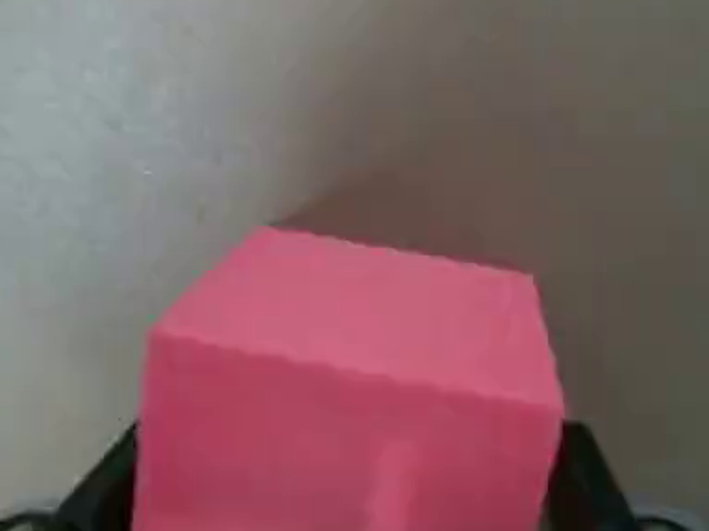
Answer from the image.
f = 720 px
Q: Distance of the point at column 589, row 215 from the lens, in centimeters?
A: 14.3
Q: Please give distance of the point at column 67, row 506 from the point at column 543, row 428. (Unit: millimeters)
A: 74
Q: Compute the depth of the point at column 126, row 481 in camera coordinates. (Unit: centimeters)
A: 12.8
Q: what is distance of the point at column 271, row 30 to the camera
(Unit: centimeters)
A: 14.2
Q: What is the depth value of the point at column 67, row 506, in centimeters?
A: 11.8
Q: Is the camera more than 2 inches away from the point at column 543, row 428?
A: yes
